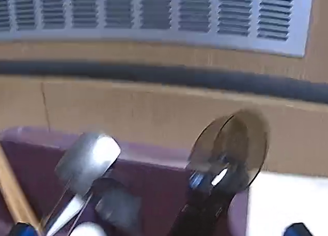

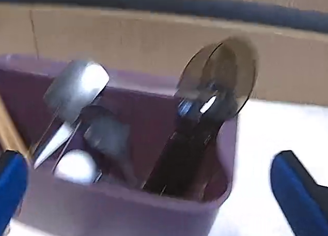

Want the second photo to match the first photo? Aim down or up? Up
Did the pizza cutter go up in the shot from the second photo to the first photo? No
